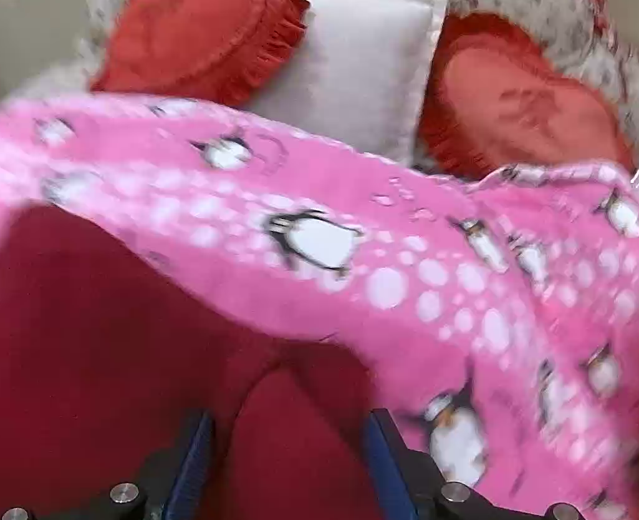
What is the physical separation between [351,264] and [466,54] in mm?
588

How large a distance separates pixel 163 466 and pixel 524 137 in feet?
2.031

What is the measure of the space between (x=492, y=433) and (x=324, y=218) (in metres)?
0.141

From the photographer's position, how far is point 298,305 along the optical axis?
0.572ft

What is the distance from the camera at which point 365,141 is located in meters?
0.573

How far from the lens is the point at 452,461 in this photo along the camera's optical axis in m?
0.147

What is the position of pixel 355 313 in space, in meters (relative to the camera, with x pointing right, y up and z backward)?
(0.016, -0.024, -0.173)

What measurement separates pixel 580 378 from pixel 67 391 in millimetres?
328

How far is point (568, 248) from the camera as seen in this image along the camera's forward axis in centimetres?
27.5

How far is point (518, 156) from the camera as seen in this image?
0.524 meters

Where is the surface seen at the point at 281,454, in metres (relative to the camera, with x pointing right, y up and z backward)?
(-0.010, -0.052, -0.094)

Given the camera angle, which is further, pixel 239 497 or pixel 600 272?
pixel 600 272

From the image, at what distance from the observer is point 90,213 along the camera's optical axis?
0.676 feet

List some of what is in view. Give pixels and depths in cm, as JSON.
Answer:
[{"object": "garment", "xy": [80, 366], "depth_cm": 10.5}]

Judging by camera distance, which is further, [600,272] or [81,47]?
[81,47]

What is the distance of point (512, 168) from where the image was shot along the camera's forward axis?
35.4 cm

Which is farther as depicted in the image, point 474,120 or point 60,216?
point 474,120

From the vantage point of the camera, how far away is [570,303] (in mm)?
272
